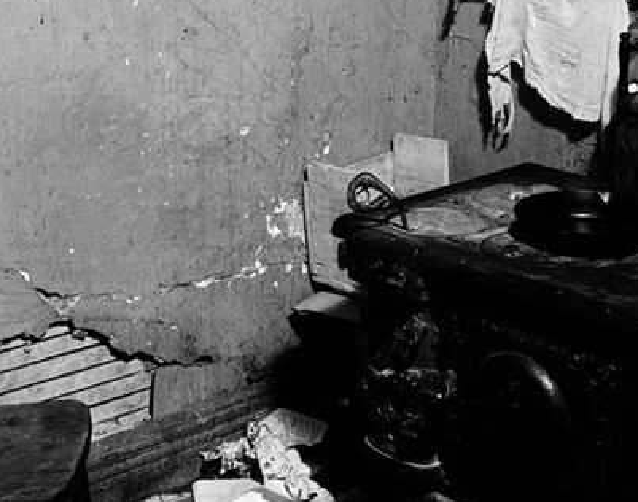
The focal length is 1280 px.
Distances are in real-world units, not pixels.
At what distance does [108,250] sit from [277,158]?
650 millimetres

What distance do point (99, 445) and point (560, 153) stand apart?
1.65m

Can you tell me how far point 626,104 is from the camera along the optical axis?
3.44 meters

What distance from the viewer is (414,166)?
14.0 ft

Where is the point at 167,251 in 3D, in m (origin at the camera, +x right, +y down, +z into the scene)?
(-0.44, 0.00, 3.78)

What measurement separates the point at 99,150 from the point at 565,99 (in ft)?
4.55

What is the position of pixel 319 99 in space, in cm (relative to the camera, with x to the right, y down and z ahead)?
(0, -48, 405)

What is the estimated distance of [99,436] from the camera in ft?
12.4

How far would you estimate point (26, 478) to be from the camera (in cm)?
280

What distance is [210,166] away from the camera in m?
3.83

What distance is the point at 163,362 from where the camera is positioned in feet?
12.7

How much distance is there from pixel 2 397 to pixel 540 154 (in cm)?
178

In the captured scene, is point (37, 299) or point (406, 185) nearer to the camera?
point (37, 299)

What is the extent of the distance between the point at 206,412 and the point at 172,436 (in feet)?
0.48

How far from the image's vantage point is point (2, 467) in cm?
285

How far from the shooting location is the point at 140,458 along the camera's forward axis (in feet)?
12.5

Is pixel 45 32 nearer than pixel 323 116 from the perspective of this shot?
Yes

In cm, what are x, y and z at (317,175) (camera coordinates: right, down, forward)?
(0, -24, 405)

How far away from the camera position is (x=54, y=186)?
349 cm

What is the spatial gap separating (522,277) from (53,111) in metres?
1.36

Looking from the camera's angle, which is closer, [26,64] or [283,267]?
[26,64]
